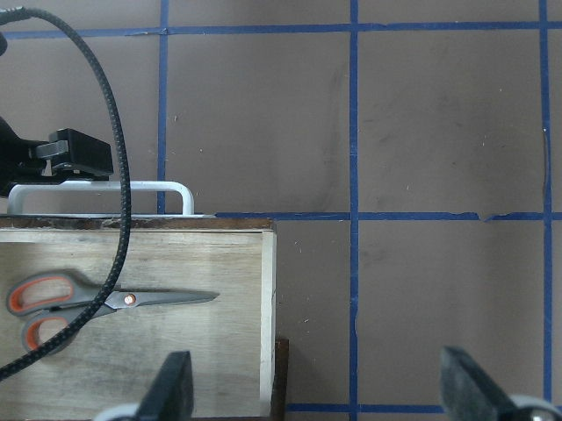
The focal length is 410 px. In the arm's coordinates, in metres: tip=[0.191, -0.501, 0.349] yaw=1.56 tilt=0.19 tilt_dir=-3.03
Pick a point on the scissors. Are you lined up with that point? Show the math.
Scissors: at (55, 294)
Spot straight below the gripper: (302, 281)
Offset right in the picture ≈ -0.237 m
Offset up in the picture ≈ 0.003 m
Picture right, in the arm's axes = (cos(yaw), sin(yaw)) = (cos(1.56), sin(1.56)) = (0.011, 1.000)
Picture up, in the arm's axes = (-sin(yaw), cos(yaw)) = (-1.000, 0.011)
Move = offset right · picture right + offset up · picture up = -0.237 · (0.011, 1.000) + 0.003 · (-1.000, 0.011) = (-0.006, -0.237) m
Goal = tip + move = (0.191, -0.501) + (-0.006, -0.237) = (0.185, -0.738) m
Distance to move = √((-0.006)² + (-0.237)²) = 0.237 m
Lined up (within 0.02 m)? 0.237 ≥ 0.02, so no
